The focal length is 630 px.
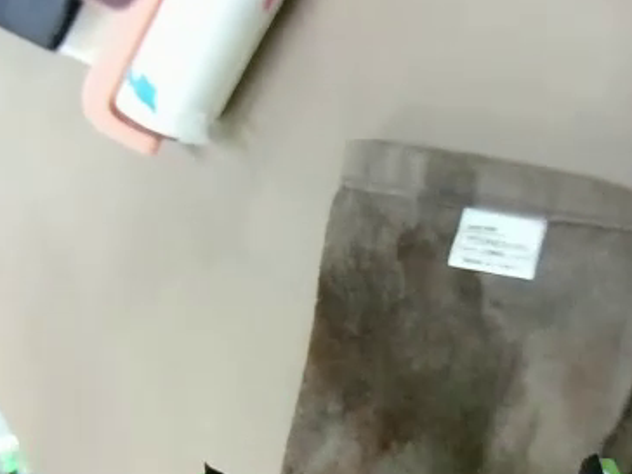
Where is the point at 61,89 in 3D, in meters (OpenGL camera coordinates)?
(-0.189, 0.111, -0.440)

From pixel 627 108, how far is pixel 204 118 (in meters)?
0.20

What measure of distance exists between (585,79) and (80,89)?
0.34 meters

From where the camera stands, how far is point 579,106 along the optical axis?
0.744 ft

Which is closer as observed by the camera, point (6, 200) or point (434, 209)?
point (434, 209)

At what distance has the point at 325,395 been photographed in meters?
0.28

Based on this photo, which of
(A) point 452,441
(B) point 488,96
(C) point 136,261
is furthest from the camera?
(C) point 136,261

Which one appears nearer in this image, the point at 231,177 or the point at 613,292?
the point at 613,292

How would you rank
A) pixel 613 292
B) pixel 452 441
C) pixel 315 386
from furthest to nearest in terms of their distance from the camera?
pixel 315 386 > pixel 452 441 > pixel 613 292

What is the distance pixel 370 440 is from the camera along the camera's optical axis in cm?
25.2

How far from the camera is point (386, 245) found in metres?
0.26

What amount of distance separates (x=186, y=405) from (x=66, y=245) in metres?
0.16

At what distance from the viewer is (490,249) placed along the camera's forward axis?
0.731 ft

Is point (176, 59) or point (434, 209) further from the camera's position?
point (176, 59)

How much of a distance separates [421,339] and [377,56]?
12.8 centimetres

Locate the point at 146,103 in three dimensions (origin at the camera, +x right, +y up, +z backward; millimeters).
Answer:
(-81, 64, -292)

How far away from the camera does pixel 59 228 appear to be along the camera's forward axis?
0.43 meters

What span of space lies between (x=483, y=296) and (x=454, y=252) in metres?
0.02

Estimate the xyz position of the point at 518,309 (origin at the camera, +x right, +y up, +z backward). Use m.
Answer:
(0.071, -0.025, -0.215)

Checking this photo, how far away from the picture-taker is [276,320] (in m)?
0.31

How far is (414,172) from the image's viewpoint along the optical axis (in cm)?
24.7

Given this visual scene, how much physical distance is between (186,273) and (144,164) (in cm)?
7.6

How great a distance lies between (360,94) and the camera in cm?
28.6
